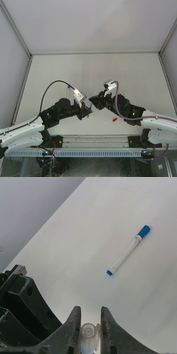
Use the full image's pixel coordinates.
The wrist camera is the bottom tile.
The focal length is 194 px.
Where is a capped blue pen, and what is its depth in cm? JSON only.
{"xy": [127, 251], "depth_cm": 44.0}
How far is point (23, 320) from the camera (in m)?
0.170
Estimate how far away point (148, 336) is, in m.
0.344
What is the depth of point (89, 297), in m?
0.439
